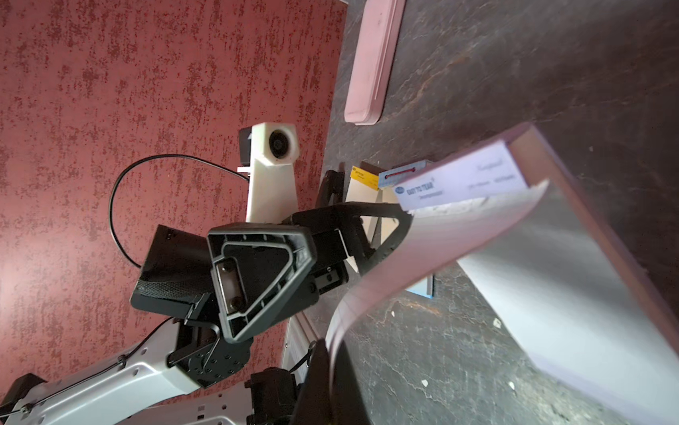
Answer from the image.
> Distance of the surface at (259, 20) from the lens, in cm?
The surface at (259, 20) has a depth from the camera of 58.6 cm.
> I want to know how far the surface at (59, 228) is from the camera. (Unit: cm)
In this image, the depth of the surface at (59, 228) is roughly 49.6 cm.
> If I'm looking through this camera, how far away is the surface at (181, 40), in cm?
The surface at (181, 40) has a depth from the camera of 52.9 cm.
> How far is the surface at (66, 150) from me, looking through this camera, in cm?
The surface at (66, 150) has a depth from the camera of 48.0 cm.
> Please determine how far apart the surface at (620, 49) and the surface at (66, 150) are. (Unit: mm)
The distance separating the surface at (620, 49) and the surface at (66, 150) is roughly 769 mm.
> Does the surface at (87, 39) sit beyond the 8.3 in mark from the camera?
Yep
